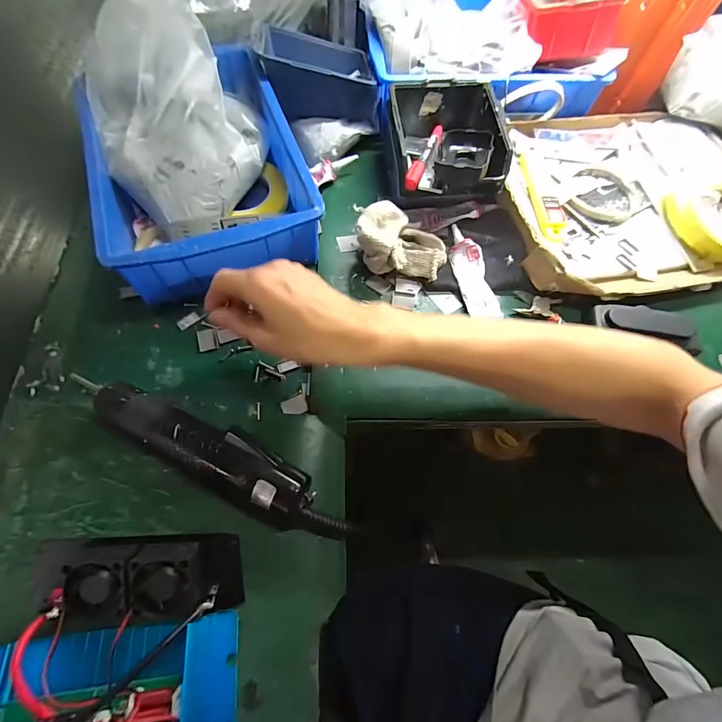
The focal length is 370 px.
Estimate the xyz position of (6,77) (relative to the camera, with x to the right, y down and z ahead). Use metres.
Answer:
(-1.018, -0.815, 1.012)

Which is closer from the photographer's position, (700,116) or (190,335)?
(190,335)

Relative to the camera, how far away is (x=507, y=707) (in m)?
0.345

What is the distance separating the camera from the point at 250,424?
1.124 feet

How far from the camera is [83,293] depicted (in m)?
0.381

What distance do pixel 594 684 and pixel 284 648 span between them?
0.272 metres

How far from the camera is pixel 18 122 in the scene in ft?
3.521

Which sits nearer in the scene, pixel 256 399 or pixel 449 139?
pixel 256 399

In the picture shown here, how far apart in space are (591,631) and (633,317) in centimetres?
31.4

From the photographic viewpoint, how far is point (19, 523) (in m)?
0.295

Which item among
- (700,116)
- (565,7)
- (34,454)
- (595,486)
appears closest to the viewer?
(34,454)

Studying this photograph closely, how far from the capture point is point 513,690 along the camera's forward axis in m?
0.353

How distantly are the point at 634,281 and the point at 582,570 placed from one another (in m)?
0.908

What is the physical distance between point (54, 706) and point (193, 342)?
0.271 m

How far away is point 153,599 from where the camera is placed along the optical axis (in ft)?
0.822

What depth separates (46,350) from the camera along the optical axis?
352 millimetres

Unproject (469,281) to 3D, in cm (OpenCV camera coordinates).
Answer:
(11.7, -8.7, 40.5)

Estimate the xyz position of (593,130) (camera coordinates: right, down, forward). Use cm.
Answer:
(29.3, -29.2, 47.0)

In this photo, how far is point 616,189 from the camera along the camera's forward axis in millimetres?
452

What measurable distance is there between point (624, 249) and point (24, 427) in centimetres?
62.8

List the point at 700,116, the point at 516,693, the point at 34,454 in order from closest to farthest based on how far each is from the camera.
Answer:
the point at 34,454, the point at 516,693, the point at 700,116

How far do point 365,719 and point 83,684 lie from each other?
0.277m
